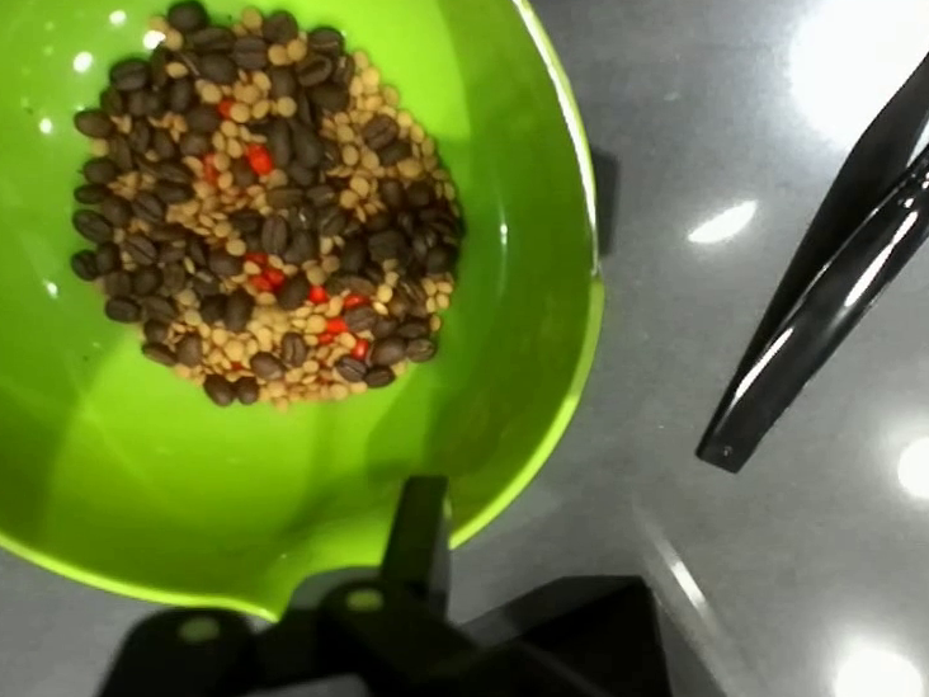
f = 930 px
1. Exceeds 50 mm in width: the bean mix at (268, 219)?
yes
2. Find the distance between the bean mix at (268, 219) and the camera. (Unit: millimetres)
274 mm
